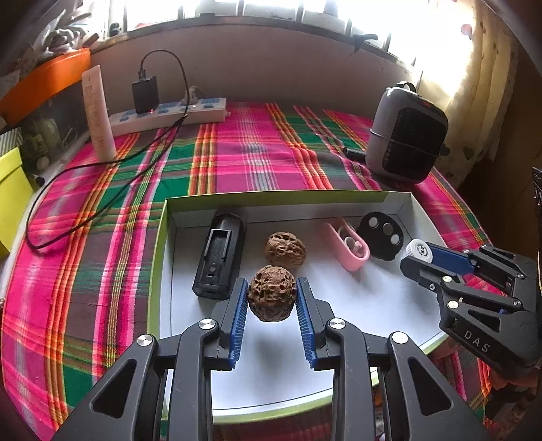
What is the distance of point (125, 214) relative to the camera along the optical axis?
17.2 cm

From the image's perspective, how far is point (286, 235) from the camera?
0.486 ft

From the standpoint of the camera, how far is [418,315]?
13.9 cm

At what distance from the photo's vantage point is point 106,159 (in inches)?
8.73

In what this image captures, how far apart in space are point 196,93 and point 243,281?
39.2 centimetres

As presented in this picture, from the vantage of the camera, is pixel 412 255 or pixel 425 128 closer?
pixel 412 255

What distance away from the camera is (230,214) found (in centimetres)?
15.6

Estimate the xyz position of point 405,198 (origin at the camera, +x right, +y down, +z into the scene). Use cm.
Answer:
(14.7, -3.5, 19.3)

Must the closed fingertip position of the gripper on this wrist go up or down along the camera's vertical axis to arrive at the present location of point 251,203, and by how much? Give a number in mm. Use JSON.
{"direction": "up", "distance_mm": 57}

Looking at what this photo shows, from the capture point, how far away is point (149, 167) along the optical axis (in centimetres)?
22.0

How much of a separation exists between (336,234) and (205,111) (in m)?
0.290

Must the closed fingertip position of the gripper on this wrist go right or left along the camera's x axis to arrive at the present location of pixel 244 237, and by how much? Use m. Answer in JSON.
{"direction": "left", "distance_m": 0.020}

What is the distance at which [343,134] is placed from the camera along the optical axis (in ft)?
1.138

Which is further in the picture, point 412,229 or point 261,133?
point 261,133

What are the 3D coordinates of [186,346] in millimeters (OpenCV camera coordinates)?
(-31, 42, 63)

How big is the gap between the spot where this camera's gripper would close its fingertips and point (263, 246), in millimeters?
44

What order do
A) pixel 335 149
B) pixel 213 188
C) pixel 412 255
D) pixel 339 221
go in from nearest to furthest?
pixel 412 255
pixel 339 221
pixel 213 188
pixel 335 149

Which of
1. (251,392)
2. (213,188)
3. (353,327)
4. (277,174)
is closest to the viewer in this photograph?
(353,327)

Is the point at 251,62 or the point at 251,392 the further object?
the point at 251,62

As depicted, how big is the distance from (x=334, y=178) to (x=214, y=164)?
0.147 metres

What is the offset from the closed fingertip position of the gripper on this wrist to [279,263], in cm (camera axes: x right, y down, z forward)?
(0.6, -1.2, 1.3)

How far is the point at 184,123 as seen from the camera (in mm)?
300

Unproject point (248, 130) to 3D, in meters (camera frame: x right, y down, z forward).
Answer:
(-0.036, -0.157, 0.302)

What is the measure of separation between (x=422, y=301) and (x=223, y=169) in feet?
0.819

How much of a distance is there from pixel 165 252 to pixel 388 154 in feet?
0.896

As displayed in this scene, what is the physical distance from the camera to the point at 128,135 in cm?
27.9

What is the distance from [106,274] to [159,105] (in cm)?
34.3
